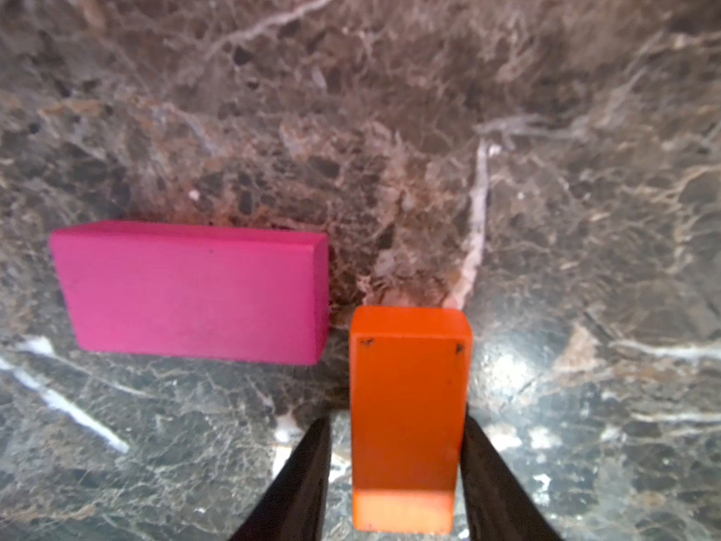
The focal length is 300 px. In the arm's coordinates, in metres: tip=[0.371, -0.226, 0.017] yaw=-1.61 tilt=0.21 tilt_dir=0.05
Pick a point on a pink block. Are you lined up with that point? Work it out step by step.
Pink block: at (168, 290)
Going straight down, the gripper lands at: (390, 434)
Error right in the picture ≈ -0.051 m
Error up in the picture ≈ 0.050 m
Picture right, in the arm's axes = (cos(yaw), sin(yaw)) = (cos(-1.61), sin(-1.61)) = (-0.039, -0.999)
Picture up, in the arm's axes = (-sin(yaw), cos(yaw)) = (0.999, -0.039)
Move = error right × picture right + error up × picture up = -0.051 × (-0.039, -0.999) + 0.050 × (0.999, -0.039) = (0.052, 0.049) m
Goal = tip + move = (0.371, -0.226) + (0.052, 0.049) = (0.423, -0.177) m
Length of the move = √(0.052² + 0.049²) = 0.071 m
Lined up (within 0.02 m)? 0.071 ≥ 0.02, so no
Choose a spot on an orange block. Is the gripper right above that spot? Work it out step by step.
Orange block: at (411, 346)
Going straight down, the gripper lands at: (390, 434)
Error right in the picture ≈ 0.006 m
Error up in the picture ≈ 0.037 m
Picture right, in the arm's axes = (cos(yaw), sin(yaw)) = (cos(-1.61), sin(-1.61)) = (-0.039, -0.999)
Picture up, in the arm's axes = (-sin(yaw), cos(yaw)) = (0.999, -0.039)
Move = error right × picture right + error up × picture up = 0.006 × (-0.039, -0.999) + 0.037 × (0.999, -0.039) = (0.037, -0.007) m
Goal = tip + move = (0.371, -0.226) + (0.037, -0.007) = (0.408, -0.233) m
Length of the move = √(0.037² + (-0.007)²) = 0.038 m
Lined up (within 0.02 m)? 0.038 ≥ 0.02, so no
